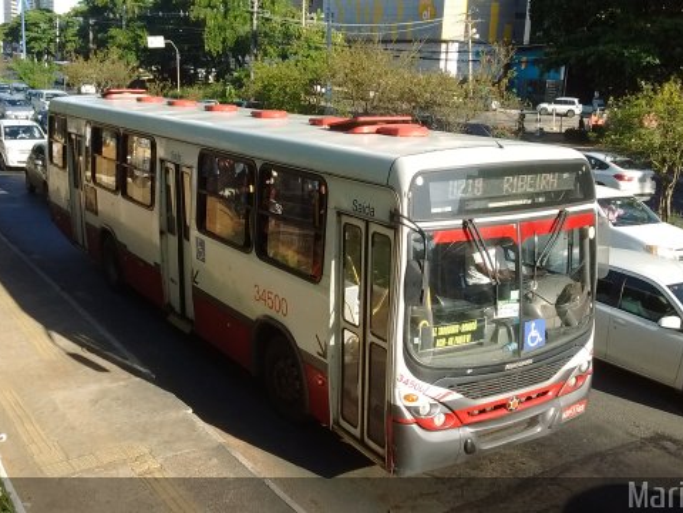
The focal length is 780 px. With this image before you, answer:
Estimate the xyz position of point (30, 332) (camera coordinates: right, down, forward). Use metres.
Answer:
(-4.17, 1.02, 10.52)

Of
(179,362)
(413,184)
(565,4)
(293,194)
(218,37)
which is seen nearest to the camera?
(413,184)

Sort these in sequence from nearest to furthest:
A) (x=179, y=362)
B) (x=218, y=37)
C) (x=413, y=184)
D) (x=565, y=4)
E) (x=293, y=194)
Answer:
1. (x=413, y=184)
2. (x=293, y=194)
3. (x=179, y=362)
4. (x=565, y=4)
5. (x=218, y=37)

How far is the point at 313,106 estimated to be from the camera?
1174 inches

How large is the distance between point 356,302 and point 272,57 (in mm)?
53601

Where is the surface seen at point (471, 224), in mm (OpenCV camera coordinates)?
(1024, -252, 6097)

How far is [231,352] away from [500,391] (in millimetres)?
3566

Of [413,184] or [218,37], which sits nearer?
[413,184]

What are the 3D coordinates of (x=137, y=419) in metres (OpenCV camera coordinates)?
(-2.10, 1.67, 8.03)

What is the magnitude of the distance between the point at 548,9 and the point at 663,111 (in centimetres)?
2811

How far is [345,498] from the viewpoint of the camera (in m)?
6.81

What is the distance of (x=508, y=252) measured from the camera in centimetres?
635

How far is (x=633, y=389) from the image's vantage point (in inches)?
371

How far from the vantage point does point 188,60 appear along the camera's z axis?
68.5 meters

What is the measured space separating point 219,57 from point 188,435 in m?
60.9

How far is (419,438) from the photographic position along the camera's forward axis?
6.16 m

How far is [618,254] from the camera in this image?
33.0 ft

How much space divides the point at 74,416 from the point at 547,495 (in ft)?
15.6

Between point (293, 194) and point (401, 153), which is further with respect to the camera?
point (293, 194)

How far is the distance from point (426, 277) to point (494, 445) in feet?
5.47

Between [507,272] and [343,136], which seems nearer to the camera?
[507,272]

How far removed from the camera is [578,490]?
6.95 meters

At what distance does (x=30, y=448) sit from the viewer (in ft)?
24.3
